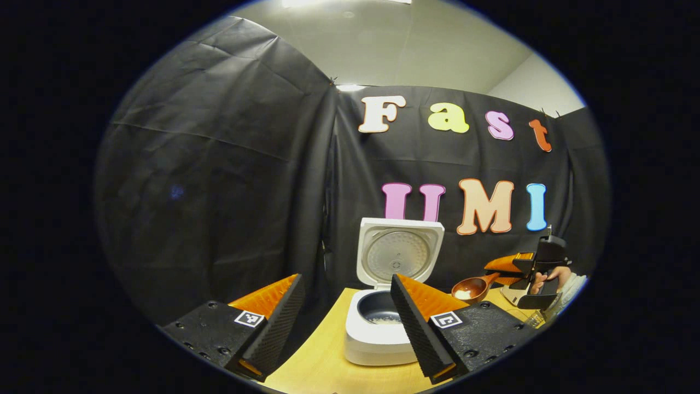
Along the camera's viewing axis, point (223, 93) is 29.4 cm out.
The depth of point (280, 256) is 60.1 cm.
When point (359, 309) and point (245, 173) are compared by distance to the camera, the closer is point (359, 309).
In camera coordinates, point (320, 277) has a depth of 85.1 cm.
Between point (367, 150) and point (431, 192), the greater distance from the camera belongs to point (367, 150).
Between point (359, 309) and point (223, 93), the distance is 73.8 cm.
